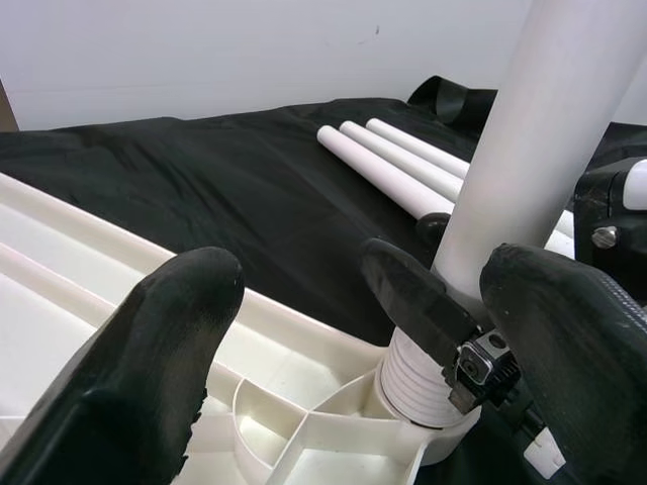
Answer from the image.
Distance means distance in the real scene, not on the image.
Query: how far is it pixel column 28, row 58 to pixel column 354, row 425
Result: 49.4 cm
Query: Pixel column 354, row 425 — depth?
Result: 20.6 cm
Query: Tell me the distance from the viewpoint to pixel column 425, row 92.
Result: 72.9 cm
